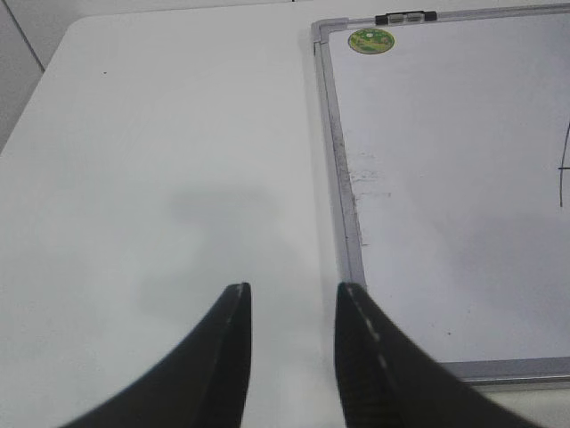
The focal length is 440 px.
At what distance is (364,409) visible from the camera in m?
0.09

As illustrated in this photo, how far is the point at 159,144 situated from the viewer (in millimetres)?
466

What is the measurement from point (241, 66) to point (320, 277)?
1.023 feet

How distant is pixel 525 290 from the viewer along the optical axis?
333 mm

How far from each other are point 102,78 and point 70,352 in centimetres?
35.2

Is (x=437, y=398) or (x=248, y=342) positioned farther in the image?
(x=248, y=342)

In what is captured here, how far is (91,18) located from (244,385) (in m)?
0.68

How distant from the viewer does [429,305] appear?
1.083 ft

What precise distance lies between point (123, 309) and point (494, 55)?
19.04 inches

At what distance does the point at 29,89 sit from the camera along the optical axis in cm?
64.8

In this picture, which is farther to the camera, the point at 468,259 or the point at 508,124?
the point at 508,124

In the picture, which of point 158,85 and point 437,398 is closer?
point 437,398

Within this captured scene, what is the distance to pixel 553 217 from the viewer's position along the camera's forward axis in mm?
372

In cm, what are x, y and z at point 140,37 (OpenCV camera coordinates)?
(-19.8, -22.1, 60.5)

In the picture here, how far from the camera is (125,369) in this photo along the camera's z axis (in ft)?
1.04

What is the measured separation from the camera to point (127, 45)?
594 mm

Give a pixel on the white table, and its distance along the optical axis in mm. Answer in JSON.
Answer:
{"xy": [159, 133], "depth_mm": 477}

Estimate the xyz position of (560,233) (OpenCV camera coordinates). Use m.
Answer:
(0.226, 0.028, 0.362)
